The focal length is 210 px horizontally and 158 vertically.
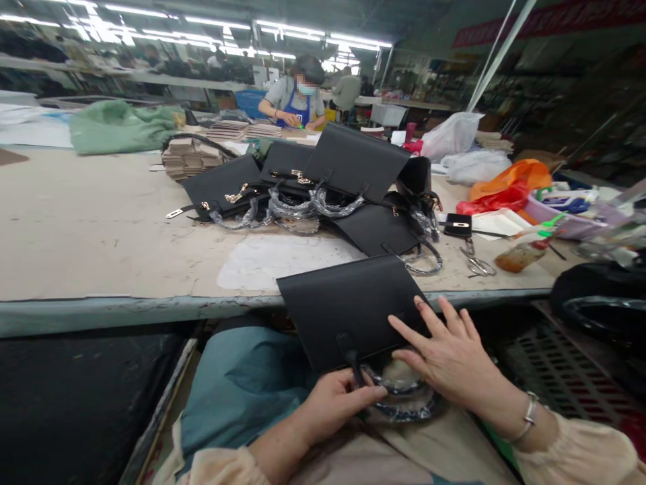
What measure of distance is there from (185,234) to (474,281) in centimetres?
73.8

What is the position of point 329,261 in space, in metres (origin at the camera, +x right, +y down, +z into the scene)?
(0.016, 0.061, 0.506)

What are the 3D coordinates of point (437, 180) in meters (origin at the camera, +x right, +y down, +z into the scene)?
(0.564, -0.401, 1.014)

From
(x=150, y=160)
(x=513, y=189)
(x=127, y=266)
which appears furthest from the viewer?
(x=150, y=160)

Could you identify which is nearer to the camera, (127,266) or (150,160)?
(127,266)

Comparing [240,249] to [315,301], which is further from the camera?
[240,249]

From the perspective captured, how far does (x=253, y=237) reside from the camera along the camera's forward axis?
0.56 metres

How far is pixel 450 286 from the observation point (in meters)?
0.47

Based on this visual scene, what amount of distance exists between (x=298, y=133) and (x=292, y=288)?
5.351 feet

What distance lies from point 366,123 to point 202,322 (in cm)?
563.1

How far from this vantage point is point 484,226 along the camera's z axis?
69.7 cm

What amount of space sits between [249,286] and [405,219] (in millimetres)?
443

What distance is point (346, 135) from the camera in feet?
1.69

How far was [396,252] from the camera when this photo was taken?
50.7 cm

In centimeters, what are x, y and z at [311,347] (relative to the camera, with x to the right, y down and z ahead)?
(-1.6, 19.9, 29.2)

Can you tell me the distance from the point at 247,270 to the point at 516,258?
65.6 cm

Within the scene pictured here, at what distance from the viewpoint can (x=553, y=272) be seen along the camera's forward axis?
1.825 ft

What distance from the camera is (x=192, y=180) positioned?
2.063 ft

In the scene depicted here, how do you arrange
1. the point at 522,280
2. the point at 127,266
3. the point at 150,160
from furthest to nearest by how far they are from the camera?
1. the point at 150,160
2. the point at 522,280
3. the point at 127,266

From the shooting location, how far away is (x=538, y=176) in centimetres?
69.3

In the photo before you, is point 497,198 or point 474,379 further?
point 497,198

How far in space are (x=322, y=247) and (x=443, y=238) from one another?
1.265ft

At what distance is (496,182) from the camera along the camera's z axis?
30.10 inches
